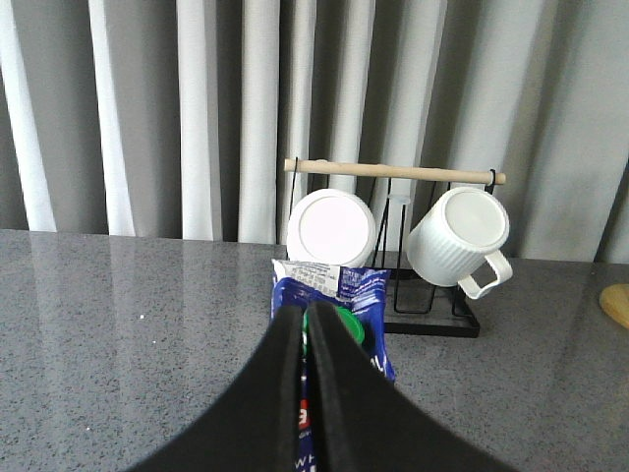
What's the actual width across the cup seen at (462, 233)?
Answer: Roughly 9.7 centimetres
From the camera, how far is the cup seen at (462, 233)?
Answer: Roughly 46.9 centimetres
